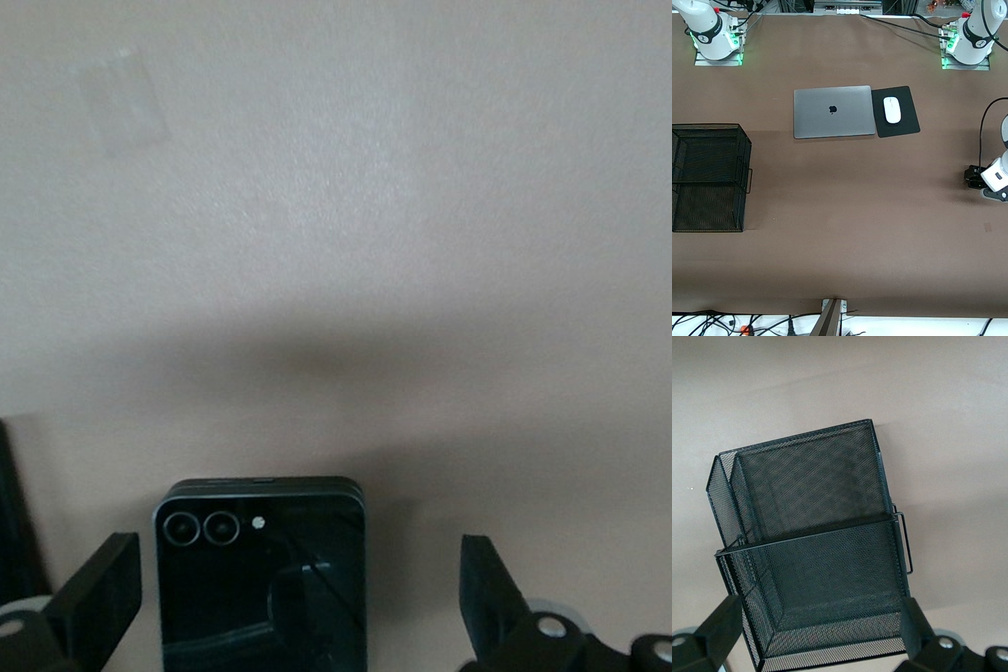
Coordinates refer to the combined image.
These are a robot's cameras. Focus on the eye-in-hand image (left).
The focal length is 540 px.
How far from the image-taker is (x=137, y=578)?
0.148 m

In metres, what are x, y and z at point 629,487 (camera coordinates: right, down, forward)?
(0.108, 0.056, 0.197)

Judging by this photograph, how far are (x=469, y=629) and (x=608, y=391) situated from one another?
101 mm

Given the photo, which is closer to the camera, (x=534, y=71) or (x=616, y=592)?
(x=534, y=71)

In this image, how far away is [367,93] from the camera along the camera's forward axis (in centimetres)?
17.8

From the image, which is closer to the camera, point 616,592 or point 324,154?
point 324,154

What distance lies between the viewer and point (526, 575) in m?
0.200

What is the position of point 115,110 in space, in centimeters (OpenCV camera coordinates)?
(-7.2, -7.3, 17.6)

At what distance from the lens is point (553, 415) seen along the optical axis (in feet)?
0.634

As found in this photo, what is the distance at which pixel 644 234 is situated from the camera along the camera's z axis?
186 millimetres

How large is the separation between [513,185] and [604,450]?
10.0 centimetres

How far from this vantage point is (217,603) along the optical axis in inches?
6.85

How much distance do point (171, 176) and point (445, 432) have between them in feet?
0.421

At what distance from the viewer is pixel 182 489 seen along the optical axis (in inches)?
7.14

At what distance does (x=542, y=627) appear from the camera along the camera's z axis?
0.103 m

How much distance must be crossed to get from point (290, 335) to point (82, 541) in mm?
107

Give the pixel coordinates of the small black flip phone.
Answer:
(259, 573)
